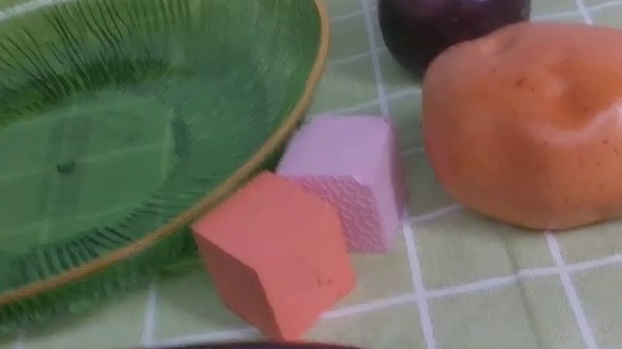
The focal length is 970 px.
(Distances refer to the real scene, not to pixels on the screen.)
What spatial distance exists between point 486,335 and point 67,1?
11.45 inches

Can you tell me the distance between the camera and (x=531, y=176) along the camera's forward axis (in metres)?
0.306

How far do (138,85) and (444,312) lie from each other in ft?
0.715

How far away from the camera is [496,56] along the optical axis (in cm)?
31.7

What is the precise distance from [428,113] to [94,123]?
183mm

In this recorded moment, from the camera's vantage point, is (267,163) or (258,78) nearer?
(267,163)

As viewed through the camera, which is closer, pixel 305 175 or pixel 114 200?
pixel 305 175

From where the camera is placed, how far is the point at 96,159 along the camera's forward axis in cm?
42.8

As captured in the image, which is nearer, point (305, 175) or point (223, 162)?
point (305, 175)

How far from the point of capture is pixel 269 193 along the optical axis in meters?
0.322

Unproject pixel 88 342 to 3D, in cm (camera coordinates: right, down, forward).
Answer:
(-7.8, 5.9, 34.0)

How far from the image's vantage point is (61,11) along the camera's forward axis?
0.490 m

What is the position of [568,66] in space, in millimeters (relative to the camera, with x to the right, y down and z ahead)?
(79, -33, 301)

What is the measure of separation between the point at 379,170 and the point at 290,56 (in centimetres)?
11.2

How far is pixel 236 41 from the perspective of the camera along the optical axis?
0.458 meters

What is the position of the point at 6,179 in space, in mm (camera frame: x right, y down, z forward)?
(-133, 3, 431)

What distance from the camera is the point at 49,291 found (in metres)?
0.314

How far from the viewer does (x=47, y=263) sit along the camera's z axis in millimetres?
375

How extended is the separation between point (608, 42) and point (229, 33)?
0.670ft

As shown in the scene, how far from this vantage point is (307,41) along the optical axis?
1.344 ft

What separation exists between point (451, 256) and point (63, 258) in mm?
151
